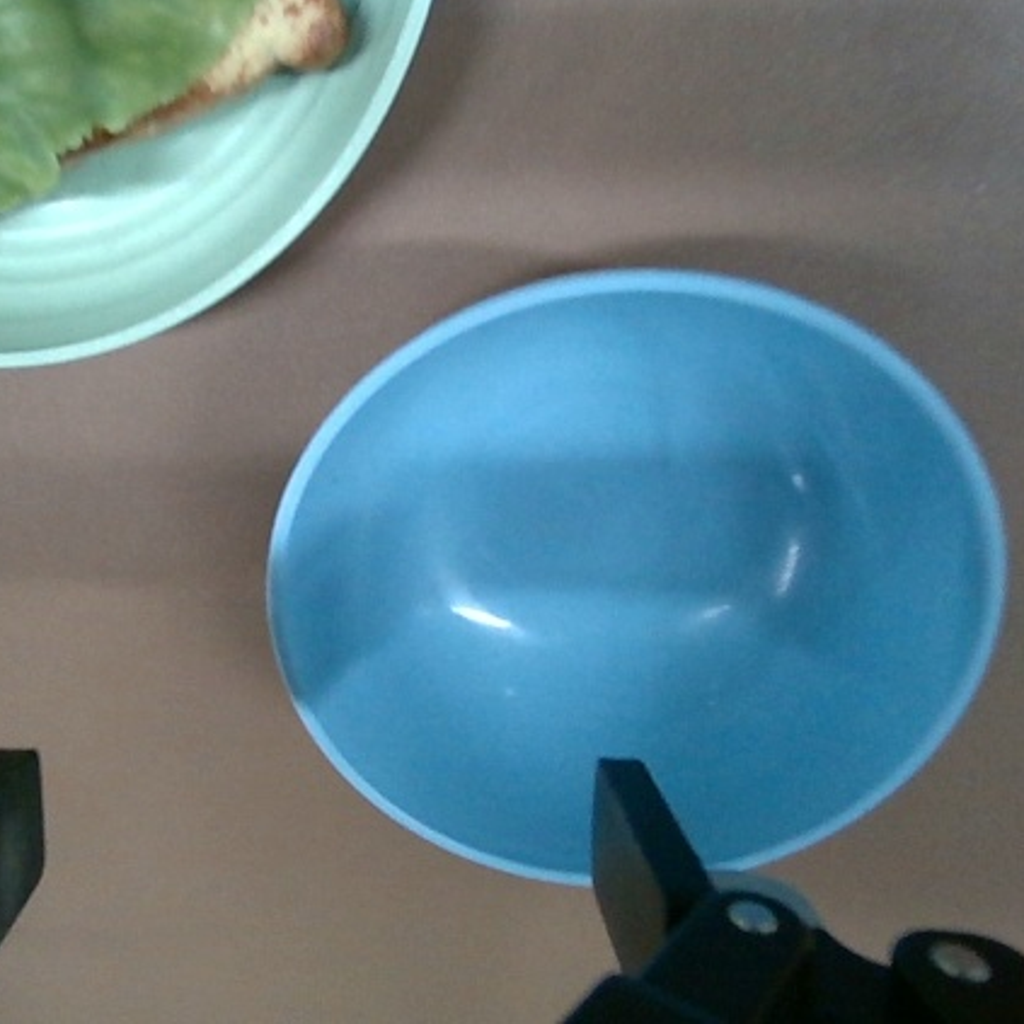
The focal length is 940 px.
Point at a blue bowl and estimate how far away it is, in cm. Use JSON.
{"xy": [657, 516], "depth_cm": 22.0}
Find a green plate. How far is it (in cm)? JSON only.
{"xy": [163, 223], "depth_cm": 20.5}
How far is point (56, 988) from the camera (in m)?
0.322
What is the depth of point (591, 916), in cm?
28.3
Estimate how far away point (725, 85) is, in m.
0.189
